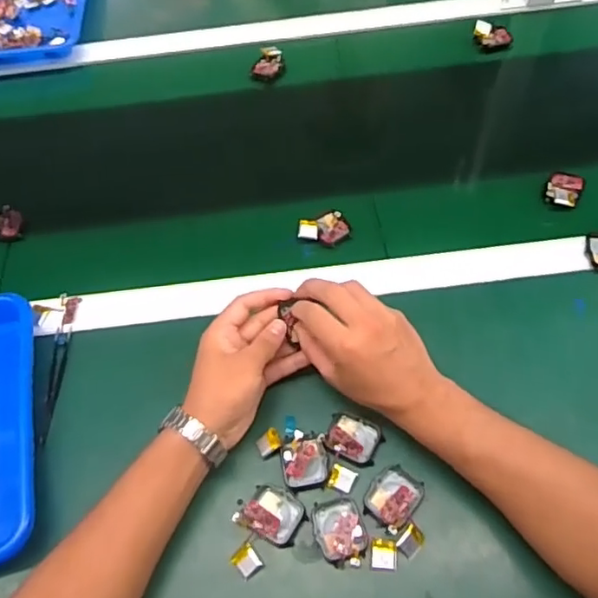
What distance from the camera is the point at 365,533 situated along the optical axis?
17.68 inches

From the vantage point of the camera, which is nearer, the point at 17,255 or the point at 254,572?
the point at 254,572

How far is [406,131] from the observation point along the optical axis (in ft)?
4.089

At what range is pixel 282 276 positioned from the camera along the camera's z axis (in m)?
0.649

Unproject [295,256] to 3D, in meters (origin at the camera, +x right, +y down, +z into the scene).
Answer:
(-0.004, -0.045, 0.608)

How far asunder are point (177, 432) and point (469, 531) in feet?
0.788

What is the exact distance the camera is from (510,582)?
0.430 meters

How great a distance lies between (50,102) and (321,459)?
1.923 ft

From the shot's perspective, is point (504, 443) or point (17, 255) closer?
point (504, 443)

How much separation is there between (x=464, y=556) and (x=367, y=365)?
163 mm

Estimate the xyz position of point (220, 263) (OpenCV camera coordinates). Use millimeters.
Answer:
(-89, -41, 657)

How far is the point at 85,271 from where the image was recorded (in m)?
0.639

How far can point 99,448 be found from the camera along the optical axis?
53.6 cm

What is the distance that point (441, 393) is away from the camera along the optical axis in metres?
0.451

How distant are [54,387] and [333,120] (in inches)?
35.15

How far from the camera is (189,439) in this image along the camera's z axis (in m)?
0.445

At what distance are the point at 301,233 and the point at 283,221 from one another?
51mm

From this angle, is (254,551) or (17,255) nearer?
(254,551)

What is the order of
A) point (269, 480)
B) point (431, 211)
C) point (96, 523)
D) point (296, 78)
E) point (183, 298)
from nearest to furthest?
1. point (96, 523)
2. point (269, 480)
3. point (183, 298)
4. point (296, 78)
5. point (431, 211)

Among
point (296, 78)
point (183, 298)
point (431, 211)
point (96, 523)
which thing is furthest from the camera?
point (431, 211)

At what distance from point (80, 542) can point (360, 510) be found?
0.687 feet

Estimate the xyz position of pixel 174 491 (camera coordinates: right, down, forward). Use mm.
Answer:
(-94, 146, 437)

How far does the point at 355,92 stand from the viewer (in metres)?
1.205
